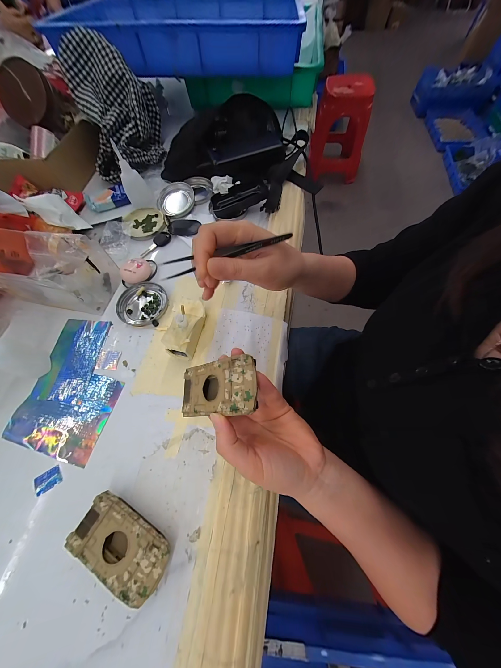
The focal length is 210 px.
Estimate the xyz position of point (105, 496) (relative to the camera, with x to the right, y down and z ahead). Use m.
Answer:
(-0.155, 0.173, 0.225)

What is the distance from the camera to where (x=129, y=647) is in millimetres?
196

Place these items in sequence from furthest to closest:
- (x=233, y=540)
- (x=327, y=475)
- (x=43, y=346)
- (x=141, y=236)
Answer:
(x=141, y=236)
(x=43, y=346)
(x=233, y=540)
(x=327, y=475)

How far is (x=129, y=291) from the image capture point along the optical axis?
351 millimetres

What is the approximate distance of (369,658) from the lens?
290mm

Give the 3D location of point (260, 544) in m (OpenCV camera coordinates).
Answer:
(0.010, 0.220, 0.221)

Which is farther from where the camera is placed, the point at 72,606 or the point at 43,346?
the point at 43,346

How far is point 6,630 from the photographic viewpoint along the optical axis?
202 millimetres

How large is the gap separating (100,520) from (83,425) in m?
0.112

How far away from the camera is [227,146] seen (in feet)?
1.441

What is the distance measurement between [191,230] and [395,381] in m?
0.397

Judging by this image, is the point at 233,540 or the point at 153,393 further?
the point at 153,393

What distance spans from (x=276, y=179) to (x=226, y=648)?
640mm

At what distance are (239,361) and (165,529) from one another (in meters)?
0.213

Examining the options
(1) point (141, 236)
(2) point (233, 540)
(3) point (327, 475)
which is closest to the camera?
(3) point (327, 475)

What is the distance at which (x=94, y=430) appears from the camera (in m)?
0.272

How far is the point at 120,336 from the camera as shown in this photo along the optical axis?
1.066 feet

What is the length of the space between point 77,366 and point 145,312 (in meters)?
0.121

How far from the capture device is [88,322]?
336 millimetres

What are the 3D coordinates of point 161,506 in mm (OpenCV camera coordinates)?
(-102, 196, 240)

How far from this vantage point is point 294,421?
211 millimetres

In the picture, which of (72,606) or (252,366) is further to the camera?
(72,606)

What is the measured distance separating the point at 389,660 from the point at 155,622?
33.6 centimetres
